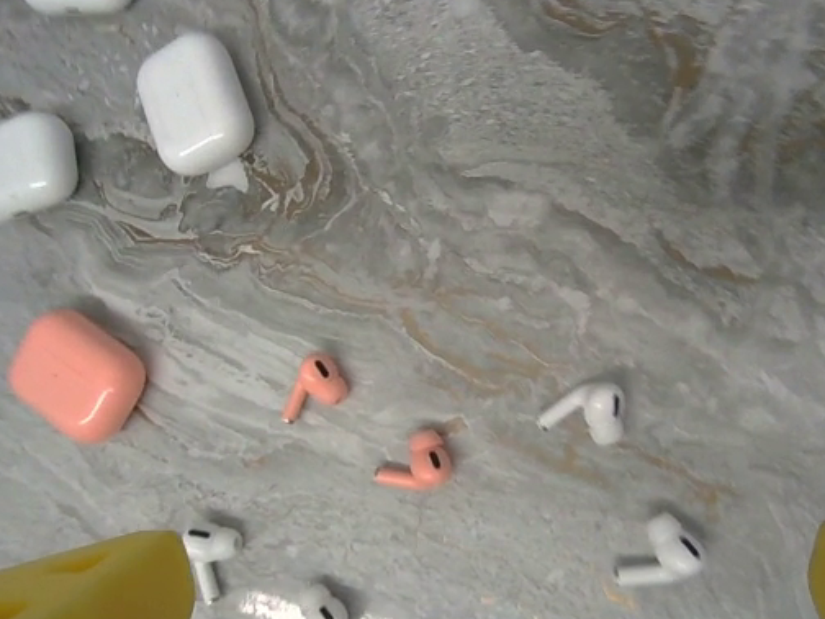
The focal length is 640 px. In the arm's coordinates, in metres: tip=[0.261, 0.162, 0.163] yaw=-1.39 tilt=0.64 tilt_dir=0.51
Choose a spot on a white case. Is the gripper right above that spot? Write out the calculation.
White case: pixel (193, 103)
Going straight down, the gripper lands at: (592, 468)
Error right in the picture ≈ -0.157 m
Error up in the picture ≈ 0.152 m
Picture right, in the arm's axes = (cos(yaw), sin(yaw)) = (cos(-1.39), sin(-1.39)) = (0.180, -0.984)
Picture up, in the arm's axes = (-sin(yaw), cos(yaw)) = (0.984, 0.180)
Move = error right × picture right + error up × picture up = -0.157 × (0.180, -0.984) + 0.152 × (0.984, 0.180) = (0.121, 0.182) m
Goal = tip + move = (0.261, 0.162) + (0.121, 0.182) = (0.382, 0.344) m
Distance to move = √(0.121² + 0.182²) = 0.219 m
Lined up (within 0.02 m)? 0.219 ≥ 0.02, so no
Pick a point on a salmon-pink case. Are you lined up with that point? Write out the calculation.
Salmon-pink case: pixel (82, 379)
Going straight down, the gripper lands at: (592, 468)
Error right in the picture ≈ -0.209 m
Error up in the picture ≈ 0.038 m
Picture right, in the arm's axes = (cos(yaw), sin(yaw)) = (cos(-1.39), sin(-1.39)) = (0.180, -0.984)
Picture up, in the arm's axes = (-sin(yaw), cos(yaw)) = (0.984, 0.180)
Move = error right × picture right + error up × picture up = -0.209 × (0.180, -0.984) + 0.038 × (0.984, 0.180) = (0.000, 0.212) m
Goal = tip + move = (0.261, 0.162) + (0.000, 0.212) = (0.261, 0.374) m
Distance to move = √(0.000² + 0.212²) = 0.212 m
Lined up (within 0.02 m)? 0.212 ≥ 0.02, so no
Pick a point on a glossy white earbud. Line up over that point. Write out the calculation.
Glossy white earbud: pixel (324, 614)
Going straight down, the gripper lands at: (592, 468)
Error right in the picture ≈ -0.103 m
Error up in the picture ≈ -0.053 m
Picture right, in the arm's axes = (cos(yaw), sin(yaw)) = (cos(-1.39), sin(-1.39)) = (0.180, -0.984)
Picture up, in the arm's axes = (-sin(yaw), cos(yaw)) = (0.984, 0.180)
Move = error right × picture right + error up × picture up = -0.103 × (0.180, -0.984) + (-0.053) × (0.984, 0.180) = (-0.071, 0.092) m
Goal = tip + move = (0.261, 0.162) + (-0.071, 0.092) = (0.190, 0.254) m
Distance to move = √((-0.071)² + 0.092²) = 0.116 m
Lined up to begin with (within 0.02 m)? 0.116 ≥ 0.02, so no
